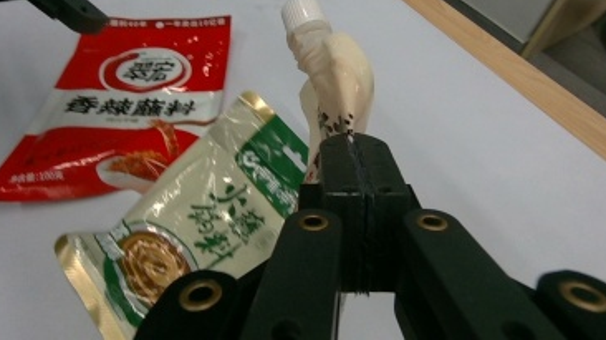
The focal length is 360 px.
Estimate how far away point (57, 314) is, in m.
0.223
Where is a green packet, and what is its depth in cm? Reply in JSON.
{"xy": [204, 223], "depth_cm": 25.1}
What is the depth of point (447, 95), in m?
0.379
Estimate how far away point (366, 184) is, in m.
0.083
